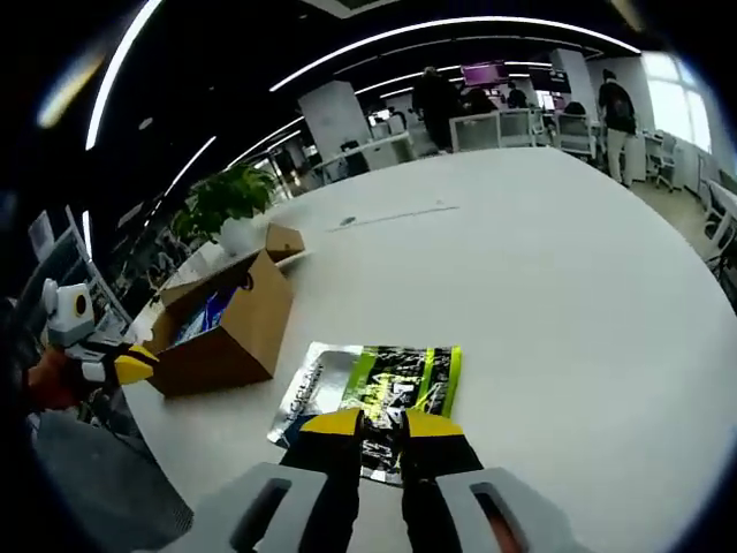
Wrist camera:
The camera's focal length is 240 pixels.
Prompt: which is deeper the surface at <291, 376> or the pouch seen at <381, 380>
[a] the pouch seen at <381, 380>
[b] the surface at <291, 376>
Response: b

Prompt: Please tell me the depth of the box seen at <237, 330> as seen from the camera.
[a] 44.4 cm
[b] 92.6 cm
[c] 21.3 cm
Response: c

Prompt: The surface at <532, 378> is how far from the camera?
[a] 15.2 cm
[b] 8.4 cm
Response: a

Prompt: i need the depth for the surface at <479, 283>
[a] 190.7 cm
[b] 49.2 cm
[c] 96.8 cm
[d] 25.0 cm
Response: d

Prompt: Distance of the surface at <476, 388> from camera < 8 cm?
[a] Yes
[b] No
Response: b

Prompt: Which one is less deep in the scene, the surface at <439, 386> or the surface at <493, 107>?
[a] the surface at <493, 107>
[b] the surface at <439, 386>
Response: b

